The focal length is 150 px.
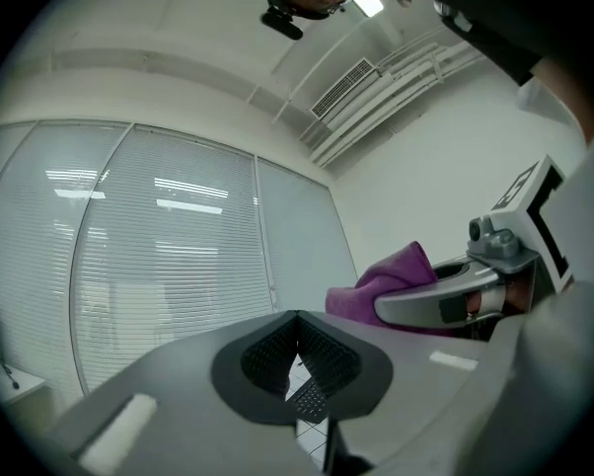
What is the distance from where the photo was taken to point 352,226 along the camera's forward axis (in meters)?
1.654

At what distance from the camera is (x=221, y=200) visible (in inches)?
35.11

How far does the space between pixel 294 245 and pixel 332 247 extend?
45.4 cm

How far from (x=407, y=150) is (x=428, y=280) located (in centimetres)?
186.7

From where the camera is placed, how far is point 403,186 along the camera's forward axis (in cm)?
128.7

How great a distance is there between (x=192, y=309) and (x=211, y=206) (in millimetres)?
593

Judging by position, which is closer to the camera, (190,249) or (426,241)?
(190,249)

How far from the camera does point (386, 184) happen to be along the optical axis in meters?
1.425

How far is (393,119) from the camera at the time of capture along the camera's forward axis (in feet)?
4.490

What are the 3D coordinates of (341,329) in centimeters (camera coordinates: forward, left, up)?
(7.5, -2.5, -5.2)

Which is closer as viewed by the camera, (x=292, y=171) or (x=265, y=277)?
(x=265, y=277)

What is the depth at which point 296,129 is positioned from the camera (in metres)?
1.934

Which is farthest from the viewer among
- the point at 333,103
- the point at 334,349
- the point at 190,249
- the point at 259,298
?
the point at 333,103

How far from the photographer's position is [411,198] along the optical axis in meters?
1.211

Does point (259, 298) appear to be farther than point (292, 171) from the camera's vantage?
No

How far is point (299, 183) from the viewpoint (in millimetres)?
1497

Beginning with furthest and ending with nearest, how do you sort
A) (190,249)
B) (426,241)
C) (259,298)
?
(426,241)
(259,298)
(190,249)

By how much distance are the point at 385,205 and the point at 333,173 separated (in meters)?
0.937

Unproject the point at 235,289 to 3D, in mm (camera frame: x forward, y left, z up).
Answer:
(759, 339, -286)

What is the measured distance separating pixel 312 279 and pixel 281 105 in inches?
83.44

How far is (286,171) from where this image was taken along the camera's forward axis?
1.446 m

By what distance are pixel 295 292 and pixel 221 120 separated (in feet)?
5.388

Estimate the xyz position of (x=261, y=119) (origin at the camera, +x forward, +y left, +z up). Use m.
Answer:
(1.523, 0.431, 1.473)
